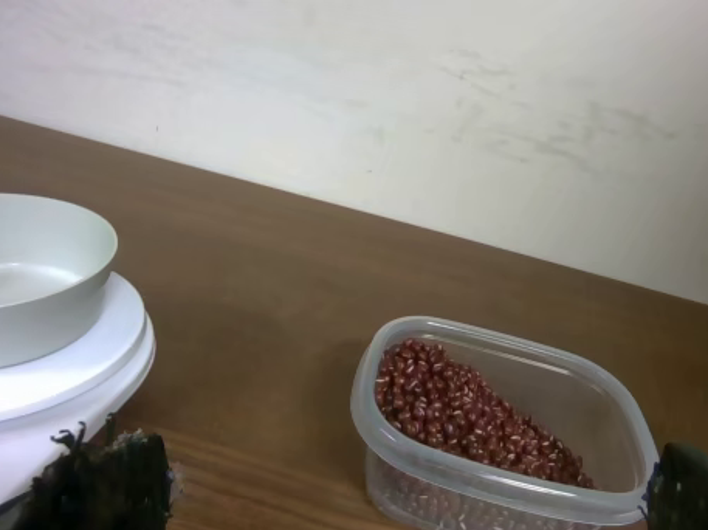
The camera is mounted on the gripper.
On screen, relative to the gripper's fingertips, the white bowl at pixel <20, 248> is higher.
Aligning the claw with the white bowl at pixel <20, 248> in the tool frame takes 246 millimetres left and 40 millimetres down.
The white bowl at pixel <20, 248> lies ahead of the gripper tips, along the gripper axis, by 213 millimetres.
